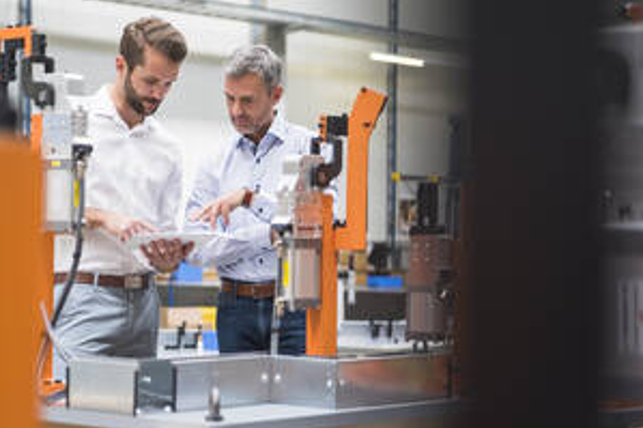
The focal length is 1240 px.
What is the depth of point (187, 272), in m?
9.703
